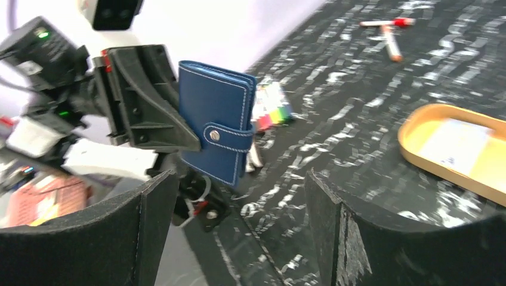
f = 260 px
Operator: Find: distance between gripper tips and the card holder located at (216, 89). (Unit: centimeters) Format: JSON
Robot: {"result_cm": 9.4}
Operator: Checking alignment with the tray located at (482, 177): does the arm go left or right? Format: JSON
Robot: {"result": "right"}
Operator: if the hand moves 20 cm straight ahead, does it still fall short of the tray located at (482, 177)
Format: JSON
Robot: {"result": false}
